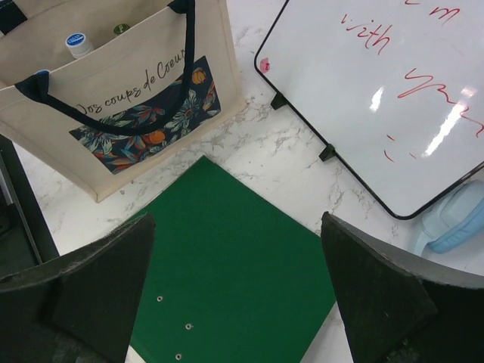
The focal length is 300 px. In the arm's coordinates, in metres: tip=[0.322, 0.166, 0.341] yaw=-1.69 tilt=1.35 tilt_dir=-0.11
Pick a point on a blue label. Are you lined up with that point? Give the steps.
Blue label: at (76, 38)
Going straight down, the gripper lands at: (252, 295)
Offset right in the picture ≈ -0.230 m
Offset up in the picture ≈ 0.318 m
Picture right, in the arm's axes = (cos(yaw), sin(yaw)) = (cos(-1.69), sin(-1.69)) = (-0.119, -0.993)
Picture up, in the arm's axes = (-sin(yaw), cos(yaw)) = (0.993, -0.119)
Move = offset right · picture right + offset up · picture up = -0.230 · (-0.119, -0.993) + 0.318 · (0.993, -0.119) = (0.343, 0.191) m
New position = tip + move = (0.322, 0.166) + (0.343, 0.191) = (0.665, 0.357) m
Length of the move = √(0.343² + 0.191²) = 0.393 m
Lined up (within 0.02 m)? 0.393 ≥ 0.02, so no
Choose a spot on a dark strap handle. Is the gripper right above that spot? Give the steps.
Dark strap handle: at (34, 87)
Going straight down, the gripper lands at: (252, 295)
Offset right in the picture ≈ -0.222 m
Offset up in the picture ≈ 0.186 m
Picture right, in the arm's axes = (cos(yaw), sin(yaw)) = (cos(-1.69), sin(-1.69)) = (-0.119, -0.993)
Picture up, in the arm's axes = (-sin(yaw), cos(yaw)) = (0.993, -0.119)
Move = offset right · picture right + offset up · picture up = -0.222 · (-0.119, -0.993) + 0.186 · (0.993, -0.119) = (0.211, 0.198) m
New position = tip + move = (0.322, 0.166) + (0.211, 0.198) = (0.533, 0.364) m
Length of the move = √(0.211² + 0.198²) = 0.289 m
Lined up (within 0.02 m)? 0.289 ≥ 0.02, so no
